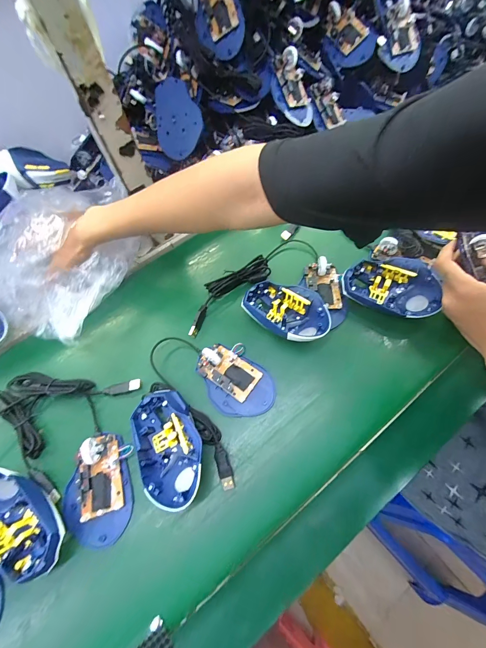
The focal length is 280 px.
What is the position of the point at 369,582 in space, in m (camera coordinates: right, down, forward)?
(0.357, 0.731, 0.805)

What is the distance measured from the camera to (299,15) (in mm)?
443

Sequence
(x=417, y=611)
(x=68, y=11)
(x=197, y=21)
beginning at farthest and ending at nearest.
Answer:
(x=417, y=611) > (x=197, y=21) > (x=68, y=11)

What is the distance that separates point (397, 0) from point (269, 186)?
57.0 cm

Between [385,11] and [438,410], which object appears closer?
[438,410]

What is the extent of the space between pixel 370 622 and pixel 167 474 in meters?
0.902

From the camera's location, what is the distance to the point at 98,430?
348 mm

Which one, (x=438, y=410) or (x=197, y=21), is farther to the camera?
(x=197, y=21)

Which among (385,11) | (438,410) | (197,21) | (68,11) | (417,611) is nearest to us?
(68,11)

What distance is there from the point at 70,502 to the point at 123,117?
433 mm

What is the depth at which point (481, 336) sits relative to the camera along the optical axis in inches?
12.61

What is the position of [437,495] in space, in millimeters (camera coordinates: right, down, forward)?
(259, 229, 379)

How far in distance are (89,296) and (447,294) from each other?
1.489ft

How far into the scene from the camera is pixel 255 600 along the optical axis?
262 millimetres

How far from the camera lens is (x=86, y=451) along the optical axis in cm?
31.4

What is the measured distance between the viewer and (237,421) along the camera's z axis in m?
0.344

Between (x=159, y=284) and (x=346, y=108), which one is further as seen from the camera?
(x=346, y=108)

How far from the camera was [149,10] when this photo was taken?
17.27 inches

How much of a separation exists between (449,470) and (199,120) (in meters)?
0.604

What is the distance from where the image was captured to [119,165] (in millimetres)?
355

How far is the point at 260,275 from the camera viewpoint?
42.9 centimetres

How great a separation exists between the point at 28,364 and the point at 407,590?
1.097 meters

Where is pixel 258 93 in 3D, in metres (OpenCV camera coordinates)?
(0.025, -0.368, 0.453)
